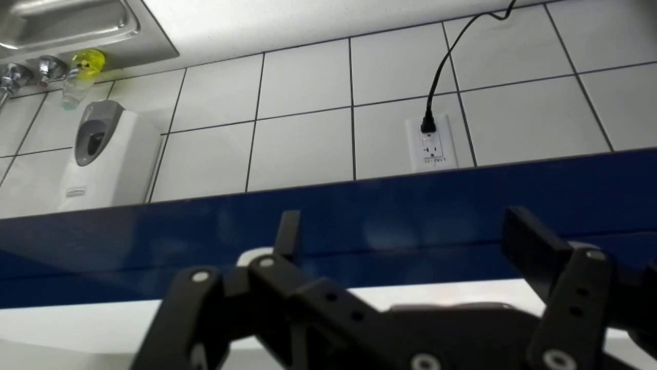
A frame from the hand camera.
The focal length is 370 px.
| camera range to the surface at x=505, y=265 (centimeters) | 21.0 |
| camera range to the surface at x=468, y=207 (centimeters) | 23.1 |
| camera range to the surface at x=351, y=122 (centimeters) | 72.1 |
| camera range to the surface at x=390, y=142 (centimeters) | 67.7 |
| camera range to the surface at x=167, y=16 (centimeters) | 79.7 |
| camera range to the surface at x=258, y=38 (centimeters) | 84.5 |
